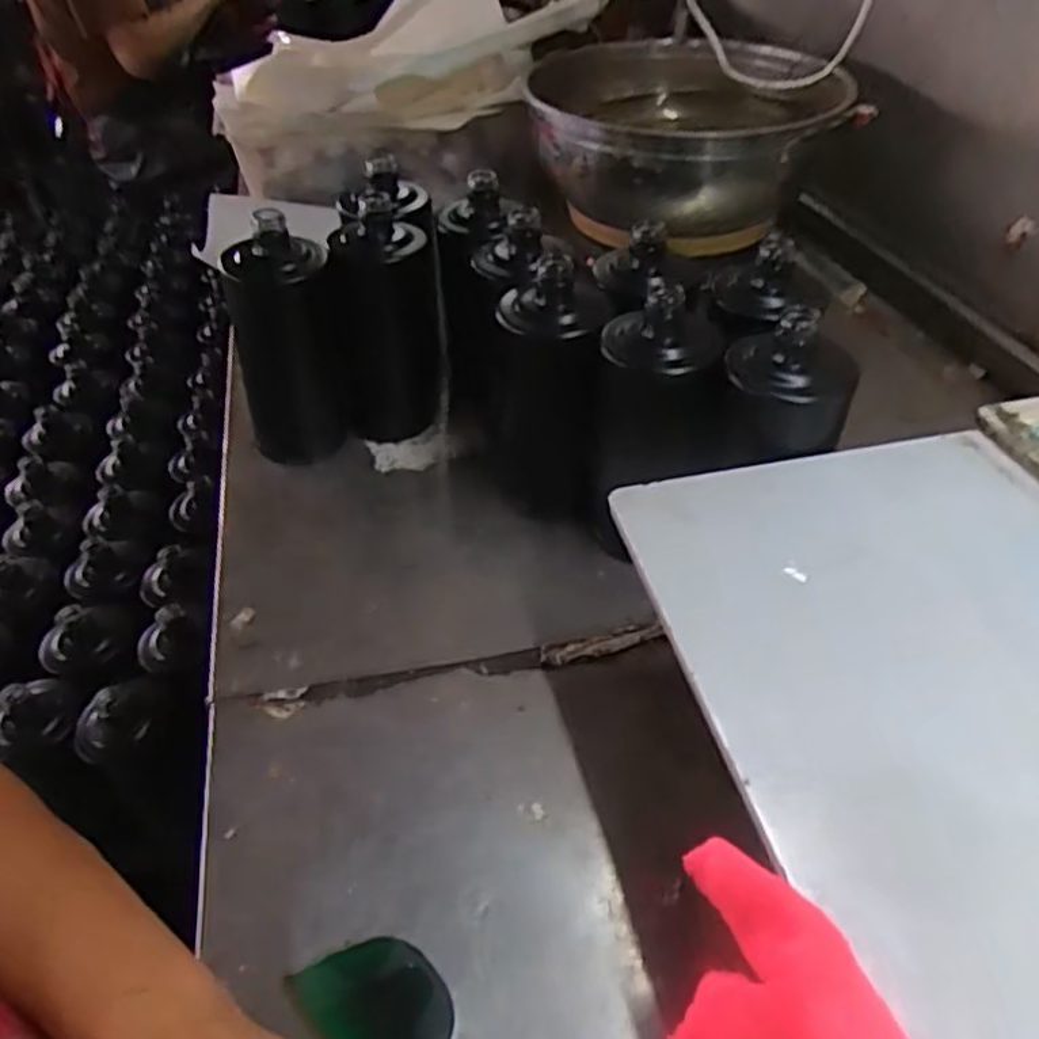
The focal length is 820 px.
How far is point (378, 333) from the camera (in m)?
0.634
